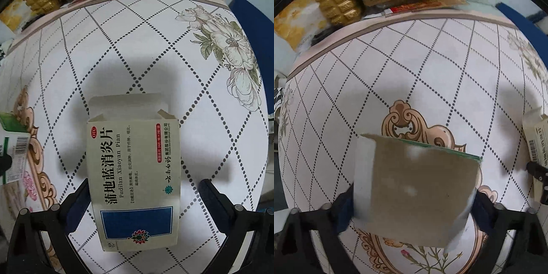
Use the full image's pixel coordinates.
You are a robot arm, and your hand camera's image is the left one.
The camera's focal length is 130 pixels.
**how much behind the cream-and-blue medicine box at (134, 175) is pixel (85, 169)**
~6.5cm

**how much behind pixel (104, 238) is pixel (196, 126)**
~5.5cm

**What distance separates pixel (197, 75) from the camera?**
~12.9cm

